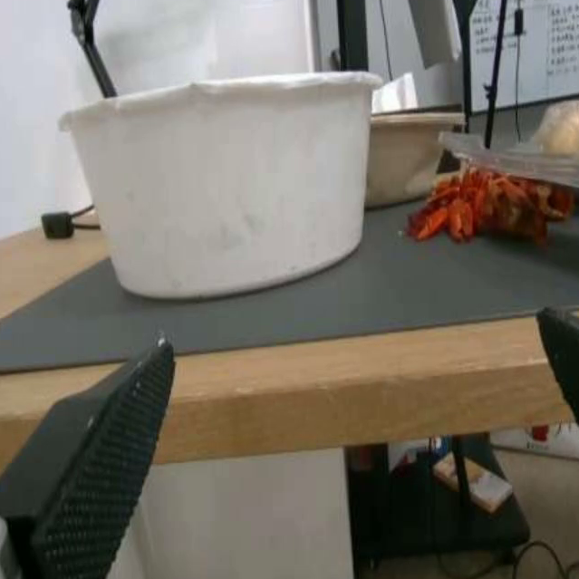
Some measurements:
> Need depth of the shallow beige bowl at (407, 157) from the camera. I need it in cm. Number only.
46.0
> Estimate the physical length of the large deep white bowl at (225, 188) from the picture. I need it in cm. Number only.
18.5
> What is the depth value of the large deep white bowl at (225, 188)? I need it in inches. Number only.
9.8
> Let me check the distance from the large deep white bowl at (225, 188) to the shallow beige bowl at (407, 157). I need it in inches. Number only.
10.4
